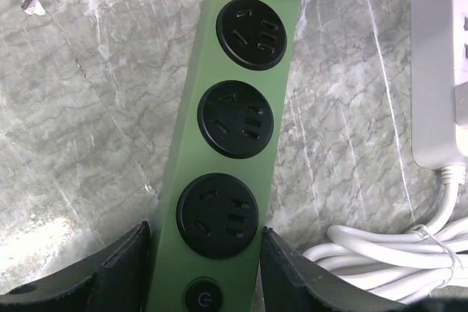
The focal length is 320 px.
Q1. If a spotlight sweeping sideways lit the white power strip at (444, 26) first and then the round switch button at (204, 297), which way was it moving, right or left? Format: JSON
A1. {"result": "left"}

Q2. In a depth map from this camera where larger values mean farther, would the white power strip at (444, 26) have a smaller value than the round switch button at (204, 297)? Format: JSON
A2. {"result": "no"}

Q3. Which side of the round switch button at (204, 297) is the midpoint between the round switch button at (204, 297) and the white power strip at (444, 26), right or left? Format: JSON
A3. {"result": "right"}

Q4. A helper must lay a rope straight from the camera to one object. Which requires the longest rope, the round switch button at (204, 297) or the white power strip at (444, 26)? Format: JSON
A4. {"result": "the white power strip"}

